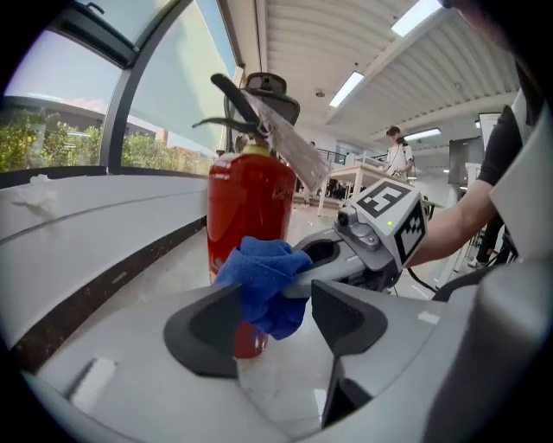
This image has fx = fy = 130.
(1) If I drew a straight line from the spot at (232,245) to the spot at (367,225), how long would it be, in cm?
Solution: 16 centimetres.
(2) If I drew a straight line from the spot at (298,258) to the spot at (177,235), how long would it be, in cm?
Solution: 79 centimetres.
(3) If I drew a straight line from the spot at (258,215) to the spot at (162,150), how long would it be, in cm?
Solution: 117 centimetres.
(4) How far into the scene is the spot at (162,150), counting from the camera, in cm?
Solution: 76 centimetres.
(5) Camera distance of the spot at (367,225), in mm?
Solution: 132 millimetres.
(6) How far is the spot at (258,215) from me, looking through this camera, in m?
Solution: 0.15 metres.
